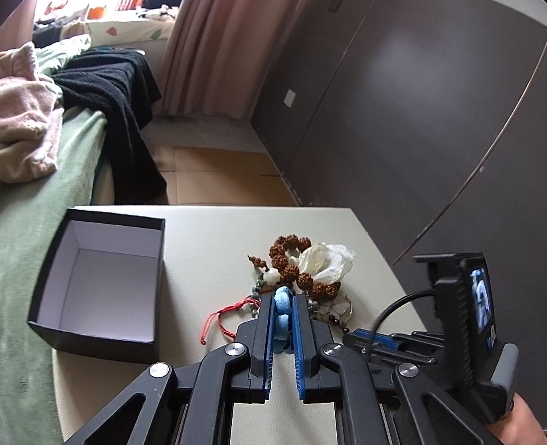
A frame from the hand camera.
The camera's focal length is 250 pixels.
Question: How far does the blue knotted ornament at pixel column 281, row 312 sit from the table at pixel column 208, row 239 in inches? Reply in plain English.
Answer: Between the table at pixel column 208, row 239 and the blue knotted ornament at pixel column 281, row 312, the distance is 7.2 inches.

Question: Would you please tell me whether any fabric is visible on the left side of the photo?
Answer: Yes, there is.

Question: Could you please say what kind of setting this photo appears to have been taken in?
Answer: A bedroom or similar living space.

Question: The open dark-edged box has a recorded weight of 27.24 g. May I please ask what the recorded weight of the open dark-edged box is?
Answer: The recorded weight of the open dark-edged box is 27.24 g.

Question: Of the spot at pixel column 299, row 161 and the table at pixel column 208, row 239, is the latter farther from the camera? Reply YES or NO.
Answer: NO.

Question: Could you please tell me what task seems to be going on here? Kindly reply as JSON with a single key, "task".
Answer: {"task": "picking up beaded jewellery with a gripper, possibly to put it in the open container"}

